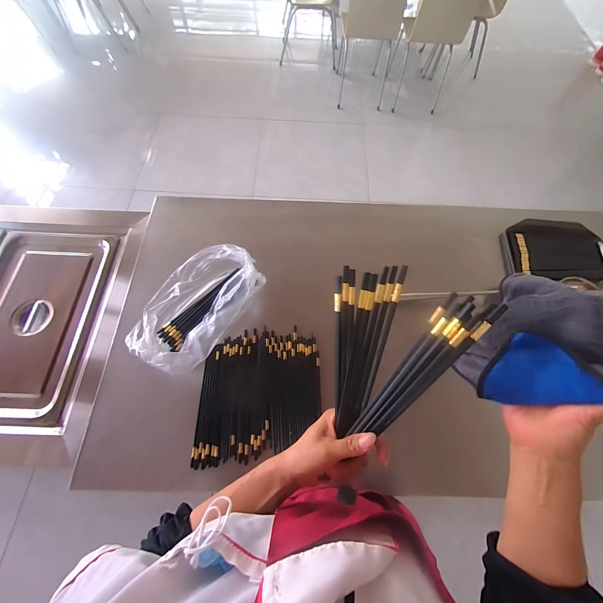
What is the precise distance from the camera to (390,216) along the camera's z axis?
3.096ft

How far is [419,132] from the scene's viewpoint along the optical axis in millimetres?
2222

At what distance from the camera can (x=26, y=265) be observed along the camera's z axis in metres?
0.855

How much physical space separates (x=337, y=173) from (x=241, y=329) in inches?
61.94

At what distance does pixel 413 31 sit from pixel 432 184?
3.430 feet

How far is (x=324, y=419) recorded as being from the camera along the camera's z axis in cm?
36.7

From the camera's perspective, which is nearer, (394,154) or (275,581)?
(275,581)

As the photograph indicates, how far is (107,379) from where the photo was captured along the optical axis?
68.9 centimetres

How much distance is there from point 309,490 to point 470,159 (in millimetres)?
2389

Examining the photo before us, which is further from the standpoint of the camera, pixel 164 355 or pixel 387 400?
pixel 164 355

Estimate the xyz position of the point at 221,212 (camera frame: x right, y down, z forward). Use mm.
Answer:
(-238, -264, 856)

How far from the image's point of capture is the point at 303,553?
0.244m

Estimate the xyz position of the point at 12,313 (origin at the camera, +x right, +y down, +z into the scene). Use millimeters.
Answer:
(-787, 34, 789)

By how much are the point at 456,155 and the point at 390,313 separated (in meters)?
2.335

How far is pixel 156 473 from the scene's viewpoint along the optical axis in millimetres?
645

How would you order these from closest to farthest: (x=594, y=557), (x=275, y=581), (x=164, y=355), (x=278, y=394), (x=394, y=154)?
1. (x=275, y=581)
2. (x=164, y=355)
3. (x=278, y=394)
4. (x=594, y=557)
5. (x=394, y=154)

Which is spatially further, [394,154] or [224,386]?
[394,154]

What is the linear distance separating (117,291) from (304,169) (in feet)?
4.954

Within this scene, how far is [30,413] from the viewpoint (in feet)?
2.209

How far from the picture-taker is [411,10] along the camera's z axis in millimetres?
1963

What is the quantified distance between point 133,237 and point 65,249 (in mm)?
278

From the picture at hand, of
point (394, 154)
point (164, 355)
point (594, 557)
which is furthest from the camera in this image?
point (394, 154)

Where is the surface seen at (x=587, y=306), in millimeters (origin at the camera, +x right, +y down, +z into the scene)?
(274, 4, 277)
